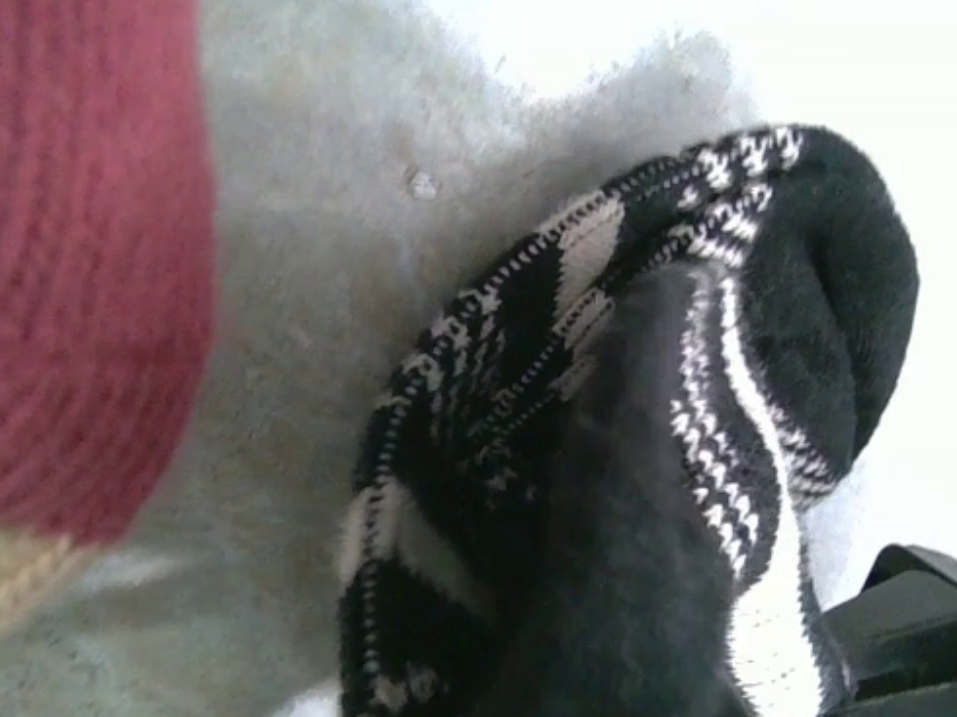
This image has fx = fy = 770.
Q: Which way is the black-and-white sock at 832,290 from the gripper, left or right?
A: right
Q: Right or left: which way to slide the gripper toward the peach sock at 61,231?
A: left
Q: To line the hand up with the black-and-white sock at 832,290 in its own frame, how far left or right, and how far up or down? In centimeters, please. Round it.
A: right 4, then up 3
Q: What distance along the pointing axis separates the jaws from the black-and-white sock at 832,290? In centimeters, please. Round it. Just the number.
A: 4
